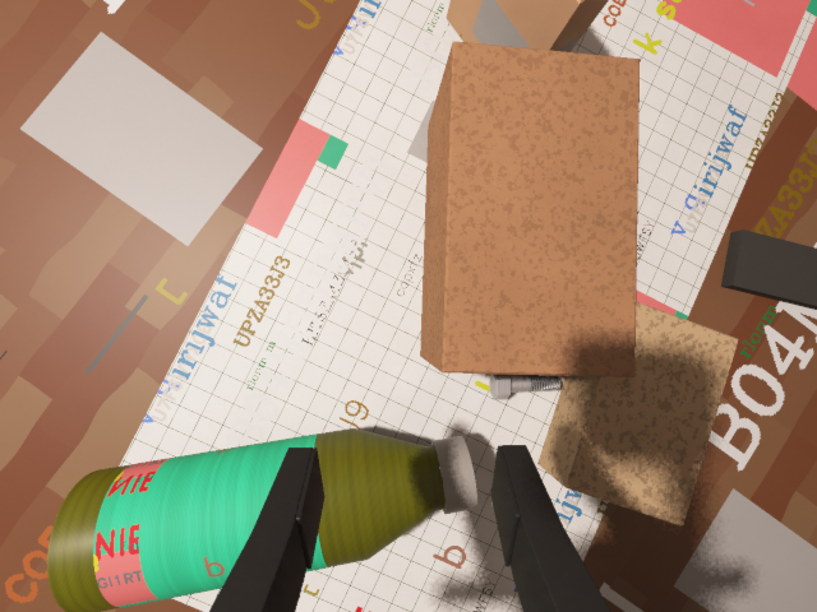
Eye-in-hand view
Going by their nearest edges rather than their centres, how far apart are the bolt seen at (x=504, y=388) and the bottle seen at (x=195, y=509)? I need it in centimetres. 2.7 centimeters
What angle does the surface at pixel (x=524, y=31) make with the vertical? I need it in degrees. 0°
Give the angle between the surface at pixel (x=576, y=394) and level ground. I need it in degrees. 90°
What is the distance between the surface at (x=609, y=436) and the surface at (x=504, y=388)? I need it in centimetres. 4.8 centimeters
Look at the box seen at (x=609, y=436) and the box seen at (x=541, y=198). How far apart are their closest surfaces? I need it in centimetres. 0.8 centimeters
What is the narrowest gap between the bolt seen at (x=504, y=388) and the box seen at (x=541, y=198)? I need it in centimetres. 0.5 centimeters
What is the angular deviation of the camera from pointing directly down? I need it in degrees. 5°
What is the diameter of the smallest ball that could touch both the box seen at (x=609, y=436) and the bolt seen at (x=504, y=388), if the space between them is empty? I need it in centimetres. 0.4 centimeters
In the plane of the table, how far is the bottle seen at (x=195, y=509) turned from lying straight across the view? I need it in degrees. 8°
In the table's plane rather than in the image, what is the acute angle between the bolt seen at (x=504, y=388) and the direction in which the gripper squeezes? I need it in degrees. 1°
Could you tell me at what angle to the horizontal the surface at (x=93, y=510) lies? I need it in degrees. 42°
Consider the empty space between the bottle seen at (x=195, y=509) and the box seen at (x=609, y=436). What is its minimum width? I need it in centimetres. 4.0 centimeters
